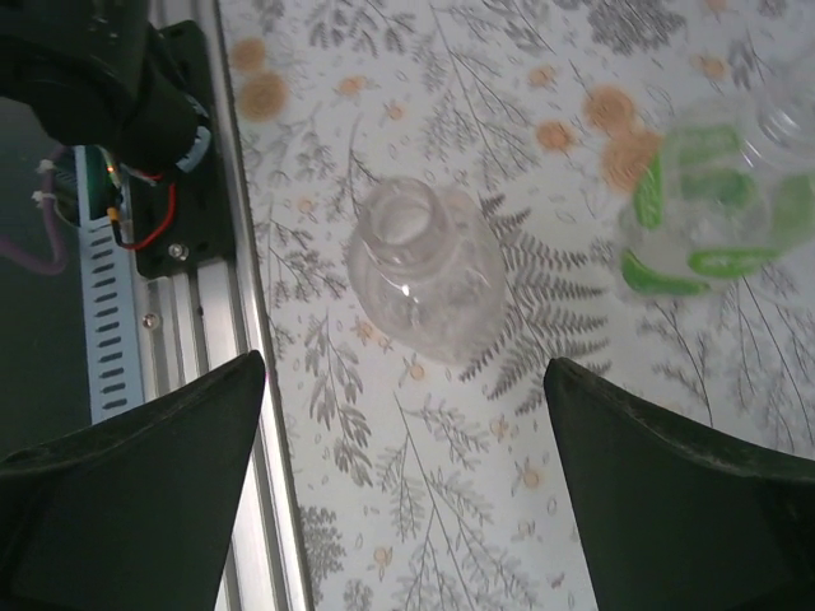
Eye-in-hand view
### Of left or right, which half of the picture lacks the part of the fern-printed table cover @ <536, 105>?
Left

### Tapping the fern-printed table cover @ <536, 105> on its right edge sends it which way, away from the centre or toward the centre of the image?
Toward the centre

